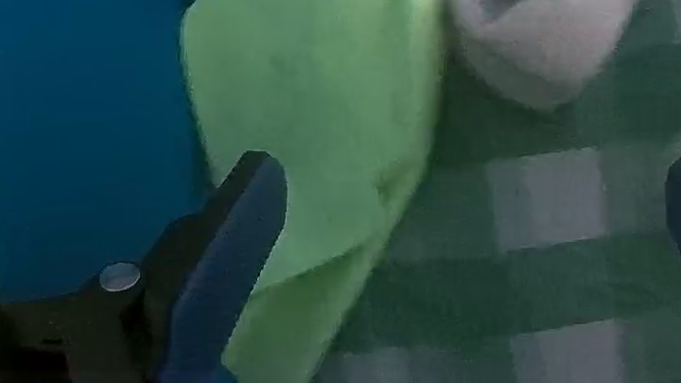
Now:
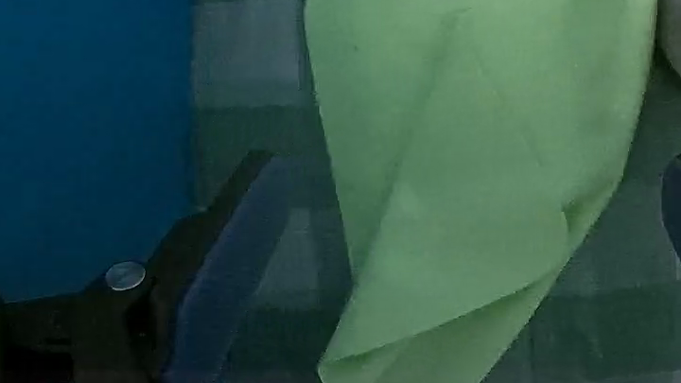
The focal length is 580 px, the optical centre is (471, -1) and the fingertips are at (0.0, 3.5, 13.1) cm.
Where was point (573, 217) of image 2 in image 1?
[386, 193]
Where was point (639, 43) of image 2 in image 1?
[422, 45]
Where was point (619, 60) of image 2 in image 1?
[409, 61]
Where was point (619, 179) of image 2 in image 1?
[424, 160]
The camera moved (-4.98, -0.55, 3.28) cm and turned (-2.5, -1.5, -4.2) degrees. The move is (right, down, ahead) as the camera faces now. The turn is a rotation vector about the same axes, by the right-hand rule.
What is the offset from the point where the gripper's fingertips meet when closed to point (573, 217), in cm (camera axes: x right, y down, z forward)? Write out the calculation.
Same point in image 1: (386, 193)
Lens distortion: noticeable, but triangulation still works here
Without the rotation = (386, 193) rotated by (2.5, 1.5, 4.2) degrees = (390, 159)
Parallax in x = 390 - 573 = -183 px
Pixels from centre = 390 - 471 = -81 px
Depth = (focal length * move right - pixels from centre * move ahead) / parallax = (580 * (-4.98) - (-81) * 3.28) / (-183) = (-2888.4 - (-265.68)) / (-183) = -2622.72 / (-183) = 14.3 cm
Right of the camera ~ 2.7 cm
Down from the camera ~ 5.7 cm
From the fingertips = (right, down, depth) - fingertips = (2.7, 5.7, 14.3) - (0.0, 3.5, 13.1) = (2.7, 2.2, 1.2) cm
Between the fingers? no
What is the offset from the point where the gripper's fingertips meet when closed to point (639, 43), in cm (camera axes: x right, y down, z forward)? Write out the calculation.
Same point in image 1: (422, 45)
Lens distortion: small
Without the rotation = (422, 45) rotated by (2.5, 1.5, 4.2) degrees = (435, 16)
Parallax in x = 435 - 639 = -204 px
Pixels from centre = 435 - 471 = -36 px
Depth = (focal length * move right - pixels from centre * move ahead) / parallax = (580 * (-4.98) - (-36) * 3.28) / (-204) = (-2888.4 - (-118.08)) / (-204) = -2770.32 / (-204) = 13.6 cm
Right of the camera ~ 4.1 cm
Down from the camera ~ 1.1 cm
From the fingertips = (right, down, depth) - fingertips = (4.1, 1.1, 13.6) - (0.0, 3.5, 13.1) = (4.1, -2.4, 0.5) cm
Between the fingers? no
